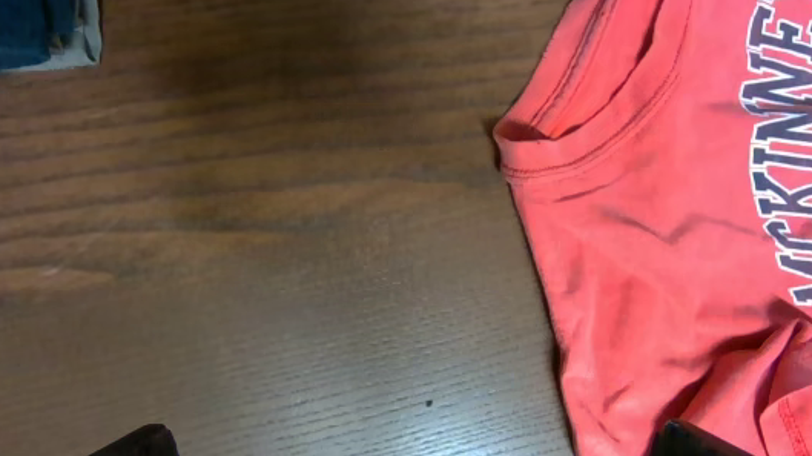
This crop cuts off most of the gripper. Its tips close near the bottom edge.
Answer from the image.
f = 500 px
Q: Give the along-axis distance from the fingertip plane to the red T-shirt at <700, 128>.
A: 18.2cm.
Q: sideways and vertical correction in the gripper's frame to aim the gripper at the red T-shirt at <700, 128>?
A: It's 14.1cm right and 2.8cm up.
